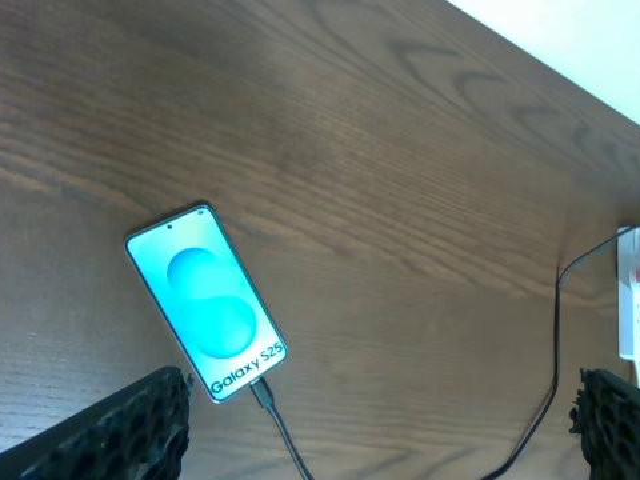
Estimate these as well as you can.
the phone actual length: 14.5 centimetres.
lens-to-white adapter distance: 64.0 centimetres.
